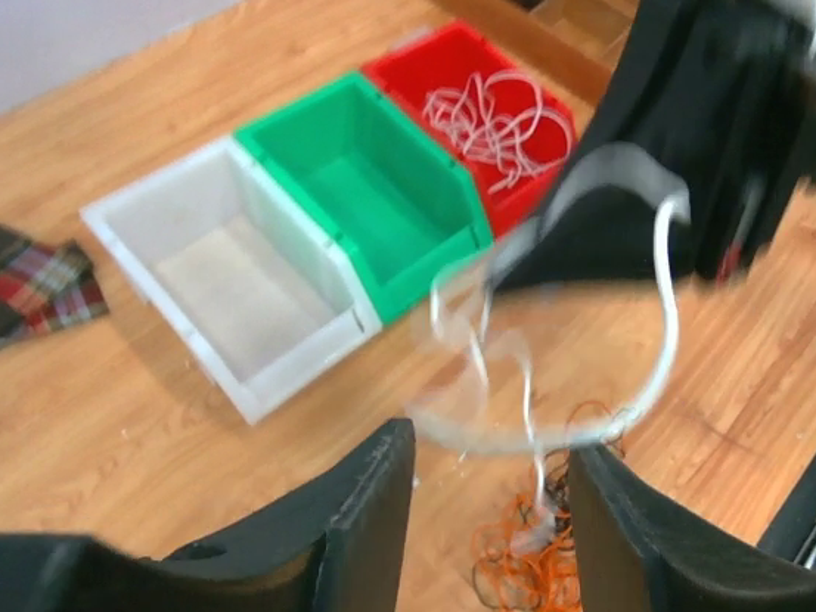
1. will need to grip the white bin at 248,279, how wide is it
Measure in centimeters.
11.9 cm
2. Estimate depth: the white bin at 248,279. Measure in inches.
20.2 in
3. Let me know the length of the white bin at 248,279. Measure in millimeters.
187 mm
